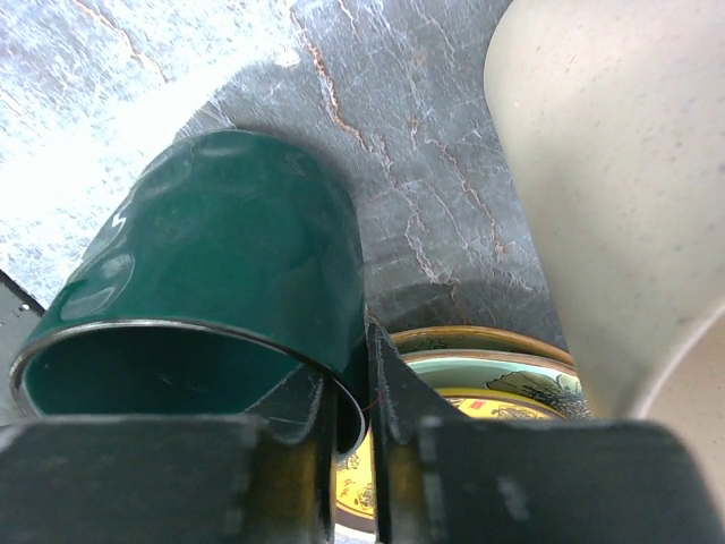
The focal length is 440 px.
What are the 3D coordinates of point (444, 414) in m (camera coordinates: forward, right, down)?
(0.077, 0.015, 0.025)

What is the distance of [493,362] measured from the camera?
0.18m

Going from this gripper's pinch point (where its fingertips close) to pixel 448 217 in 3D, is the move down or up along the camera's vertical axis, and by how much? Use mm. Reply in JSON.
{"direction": "up", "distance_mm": 43}

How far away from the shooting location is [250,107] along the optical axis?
5.99 inches

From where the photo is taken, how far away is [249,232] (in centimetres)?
11.2

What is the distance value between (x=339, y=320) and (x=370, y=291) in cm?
8.9

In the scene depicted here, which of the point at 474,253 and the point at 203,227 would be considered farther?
the point at 474,253

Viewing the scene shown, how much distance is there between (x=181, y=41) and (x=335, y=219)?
0.07m

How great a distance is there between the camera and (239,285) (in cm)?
10.0

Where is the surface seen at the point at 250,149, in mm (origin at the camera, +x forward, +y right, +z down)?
(145, -36, -41)

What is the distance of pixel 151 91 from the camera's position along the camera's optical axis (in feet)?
0.49

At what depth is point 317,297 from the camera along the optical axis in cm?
11.3

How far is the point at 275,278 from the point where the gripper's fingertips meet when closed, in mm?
50

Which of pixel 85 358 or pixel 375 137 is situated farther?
pixel 375 137

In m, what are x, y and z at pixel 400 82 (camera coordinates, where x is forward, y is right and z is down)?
(0.147, 0.013, -0.064)

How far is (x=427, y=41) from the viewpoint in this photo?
0.14 metres

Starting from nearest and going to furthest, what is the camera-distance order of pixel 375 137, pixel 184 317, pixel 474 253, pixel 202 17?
pixel 184 317 → pixel 202 17 → pixel 375 137 → pixel 474 253

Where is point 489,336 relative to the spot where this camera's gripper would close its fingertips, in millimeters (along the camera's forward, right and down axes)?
(36, 56, 6)

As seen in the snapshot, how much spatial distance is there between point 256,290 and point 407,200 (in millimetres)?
91

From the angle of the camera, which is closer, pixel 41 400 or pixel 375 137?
pixel 41 400

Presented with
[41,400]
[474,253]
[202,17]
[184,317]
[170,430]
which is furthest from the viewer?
[474,253]

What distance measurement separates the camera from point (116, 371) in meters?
0.14

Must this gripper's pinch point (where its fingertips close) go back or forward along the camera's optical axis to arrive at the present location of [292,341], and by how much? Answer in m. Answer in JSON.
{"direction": "back", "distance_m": 0.049}

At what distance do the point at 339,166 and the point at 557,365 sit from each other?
12.1 cm

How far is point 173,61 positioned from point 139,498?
147mm

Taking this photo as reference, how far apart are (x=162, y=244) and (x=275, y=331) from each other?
35 millimetres

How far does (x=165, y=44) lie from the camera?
0.14m
